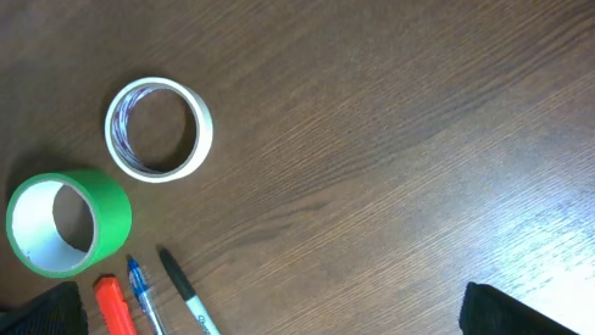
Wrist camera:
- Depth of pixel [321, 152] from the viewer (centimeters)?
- 34.9 centimeters
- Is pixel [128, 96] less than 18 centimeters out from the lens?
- No
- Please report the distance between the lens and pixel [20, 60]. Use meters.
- 0.365 meters
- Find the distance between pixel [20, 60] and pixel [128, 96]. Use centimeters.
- 12.8 centimeters
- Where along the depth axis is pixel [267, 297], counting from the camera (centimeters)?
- 36.4 centimeters
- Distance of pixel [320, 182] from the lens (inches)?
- 13.8 inches
